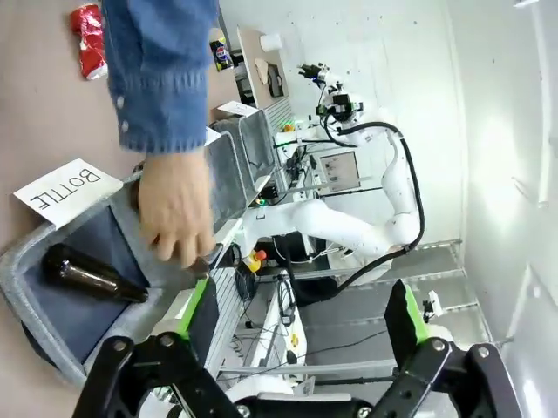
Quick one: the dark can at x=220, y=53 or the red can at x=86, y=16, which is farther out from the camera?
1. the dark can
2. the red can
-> 1. the dark can
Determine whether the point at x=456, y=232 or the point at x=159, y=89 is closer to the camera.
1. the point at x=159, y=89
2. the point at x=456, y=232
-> 1. the point at x=159, y=89
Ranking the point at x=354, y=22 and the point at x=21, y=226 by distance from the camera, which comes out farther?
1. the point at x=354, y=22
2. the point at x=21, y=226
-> 1. the point at x=354, y=22
